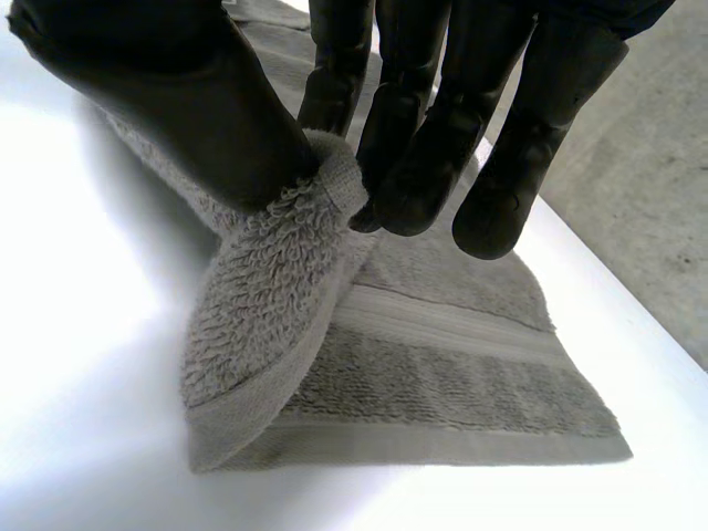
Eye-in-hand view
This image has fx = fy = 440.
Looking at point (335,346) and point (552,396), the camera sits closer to point (335,346).
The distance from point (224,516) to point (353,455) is 0.06 m.
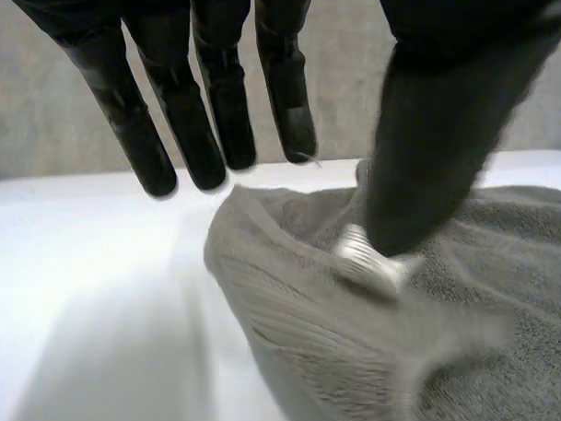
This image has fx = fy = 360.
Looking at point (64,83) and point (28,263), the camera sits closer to point (28,263).
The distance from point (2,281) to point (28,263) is 0.03 m.
